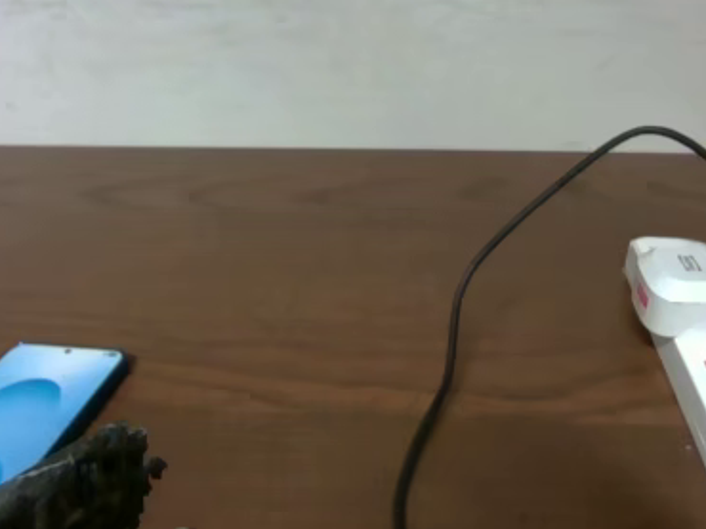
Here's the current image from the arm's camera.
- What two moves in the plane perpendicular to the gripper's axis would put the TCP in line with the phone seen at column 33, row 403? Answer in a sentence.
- The alignment correction needed for the phone seen at column 33, row 403 in the end effector's frame is 20.6 cm left and 13.8 cm down.
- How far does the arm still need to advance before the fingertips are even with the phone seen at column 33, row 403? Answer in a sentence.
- Along the gripper's pointing direction, the phone seen at column 33, row 403 lies ahead of the fingertips by 18.2 cm.
